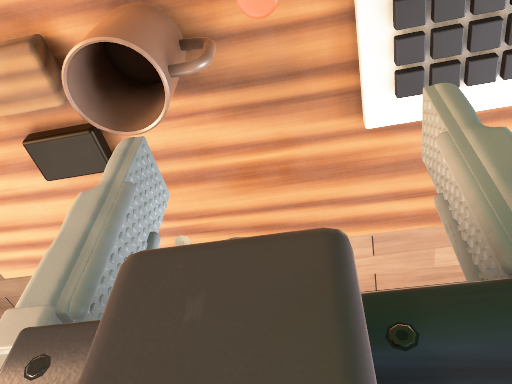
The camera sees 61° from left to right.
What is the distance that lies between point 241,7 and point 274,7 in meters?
0.018

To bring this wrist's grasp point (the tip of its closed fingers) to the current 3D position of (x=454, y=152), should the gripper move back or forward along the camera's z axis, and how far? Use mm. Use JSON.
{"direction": "back", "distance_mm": 45}

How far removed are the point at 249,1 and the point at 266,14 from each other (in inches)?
0.46

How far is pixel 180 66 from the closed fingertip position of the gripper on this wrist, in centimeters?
23.9

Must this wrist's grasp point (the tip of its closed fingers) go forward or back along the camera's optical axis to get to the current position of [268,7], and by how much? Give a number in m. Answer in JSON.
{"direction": "forward", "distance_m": 0.083}

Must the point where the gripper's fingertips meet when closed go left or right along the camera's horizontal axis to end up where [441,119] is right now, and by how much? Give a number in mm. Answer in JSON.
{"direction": "right", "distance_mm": 43}

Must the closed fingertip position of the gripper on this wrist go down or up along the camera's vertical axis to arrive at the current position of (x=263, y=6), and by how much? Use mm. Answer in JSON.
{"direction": "up", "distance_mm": 85}

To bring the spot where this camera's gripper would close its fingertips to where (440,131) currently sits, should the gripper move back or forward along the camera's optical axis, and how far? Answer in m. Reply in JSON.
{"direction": "back", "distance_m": 0.032}

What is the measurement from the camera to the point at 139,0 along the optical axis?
41.6cm

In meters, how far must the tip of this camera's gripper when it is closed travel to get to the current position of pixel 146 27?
0.272

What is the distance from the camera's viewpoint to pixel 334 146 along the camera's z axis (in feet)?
1.678

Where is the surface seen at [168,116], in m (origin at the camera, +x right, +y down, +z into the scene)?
(-0.099, -0.085, 0.495)

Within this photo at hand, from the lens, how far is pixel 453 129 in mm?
119

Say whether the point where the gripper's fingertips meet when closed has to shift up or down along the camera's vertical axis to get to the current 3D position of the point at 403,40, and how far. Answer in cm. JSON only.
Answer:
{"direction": "up", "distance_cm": 12.2}

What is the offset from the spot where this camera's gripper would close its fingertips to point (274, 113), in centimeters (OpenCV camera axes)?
(1.1, -7.1, 33.0)

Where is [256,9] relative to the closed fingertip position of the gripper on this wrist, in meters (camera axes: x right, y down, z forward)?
(-0.009, -0.083, 0.084)

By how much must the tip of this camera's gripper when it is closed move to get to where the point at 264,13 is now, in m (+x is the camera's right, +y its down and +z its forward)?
(-0.005, -0.082, 0.085)

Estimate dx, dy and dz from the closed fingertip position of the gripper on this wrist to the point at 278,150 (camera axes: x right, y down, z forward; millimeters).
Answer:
(17, -32, 361)

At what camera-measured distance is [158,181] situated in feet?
0.535
